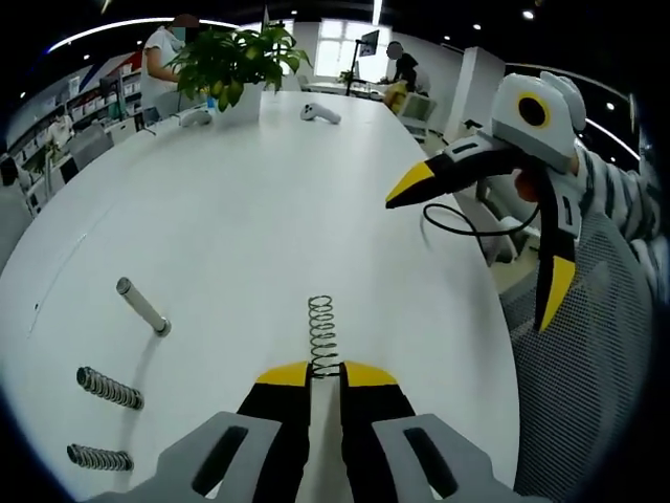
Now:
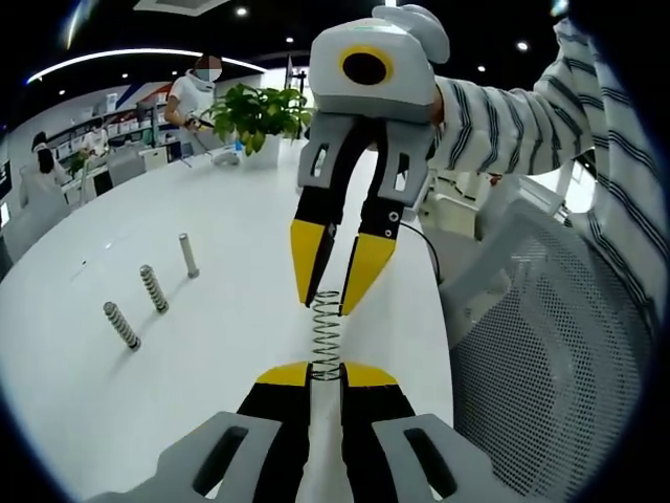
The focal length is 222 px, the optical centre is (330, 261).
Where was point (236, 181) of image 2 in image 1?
[209, 142]
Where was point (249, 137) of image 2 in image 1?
[223, 89]
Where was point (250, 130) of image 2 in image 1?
[224, 80]
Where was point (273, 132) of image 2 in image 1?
[253, 80]
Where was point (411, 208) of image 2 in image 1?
moved
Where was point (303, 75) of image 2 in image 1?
[281, 25]
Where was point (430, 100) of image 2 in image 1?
moved
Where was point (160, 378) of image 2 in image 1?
out of view
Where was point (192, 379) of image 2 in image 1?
out of view
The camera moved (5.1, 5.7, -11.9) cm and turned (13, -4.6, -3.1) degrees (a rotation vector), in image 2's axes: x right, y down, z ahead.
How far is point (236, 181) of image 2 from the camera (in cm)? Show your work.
Match in image 1: (209, 142)
Lens distortion: too large to triangulate
Depth: about 58.0 cm
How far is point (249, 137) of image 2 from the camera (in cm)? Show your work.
Match in image 1: (223, 89)
Lens distortion: too large to triangulate
Depth: about 60.4 cm
